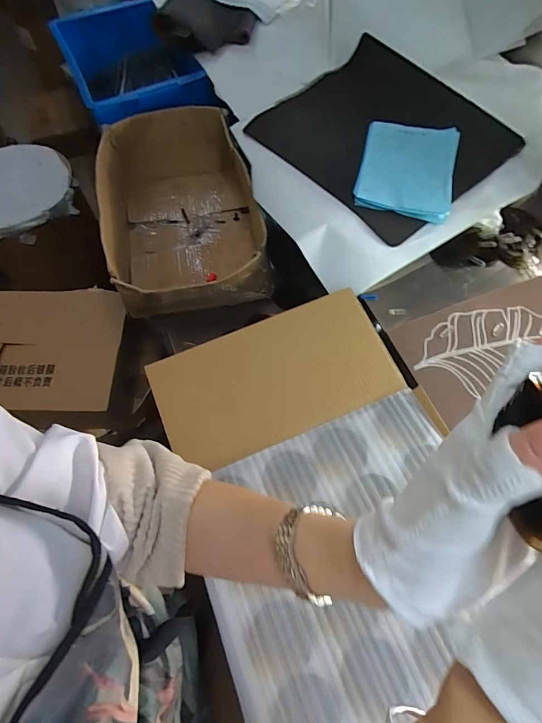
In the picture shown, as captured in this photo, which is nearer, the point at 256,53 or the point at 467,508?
the point at 467,508

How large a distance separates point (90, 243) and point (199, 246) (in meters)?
0.608

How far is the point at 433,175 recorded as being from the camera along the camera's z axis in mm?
603

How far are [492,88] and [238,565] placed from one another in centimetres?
95.3

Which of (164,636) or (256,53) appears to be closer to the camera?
(164,636)

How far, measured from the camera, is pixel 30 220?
1.098m

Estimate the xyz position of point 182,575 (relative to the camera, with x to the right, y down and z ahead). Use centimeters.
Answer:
(-7.2, 17.5, 30.6)

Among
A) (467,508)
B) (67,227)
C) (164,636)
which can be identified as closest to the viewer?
(467,508)

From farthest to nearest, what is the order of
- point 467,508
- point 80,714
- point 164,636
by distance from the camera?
point 164,636 → point 80,714 → point 467,508

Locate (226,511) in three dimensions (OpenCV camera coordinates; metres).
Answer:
(-0.033, 0.112, 0.281)

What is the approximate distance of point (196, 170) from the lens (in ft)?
2.829

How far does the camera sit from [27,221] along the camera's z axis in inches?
43.03

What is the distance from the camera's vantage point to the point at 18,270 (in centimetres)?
125.3

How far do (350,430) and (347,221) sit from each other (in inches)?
12.62

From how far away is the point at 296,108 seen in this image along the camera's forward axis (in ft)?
2.311

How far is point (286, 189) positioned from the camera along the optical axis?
2.051 ft

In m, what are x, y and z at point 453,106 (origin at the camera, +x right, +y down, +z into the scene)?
(0.328, -0.459, 0.673)

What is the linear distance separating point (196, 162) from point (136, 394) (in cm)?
56.0

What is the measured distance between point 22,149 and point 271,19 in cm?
92.6

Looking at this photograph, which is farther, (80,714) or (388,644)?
(388,644)

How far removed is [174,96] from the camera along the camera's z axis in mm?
810

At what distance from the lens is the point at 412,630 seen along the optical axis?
0.377 metres

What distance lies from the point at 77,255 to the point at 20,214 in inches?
7.08
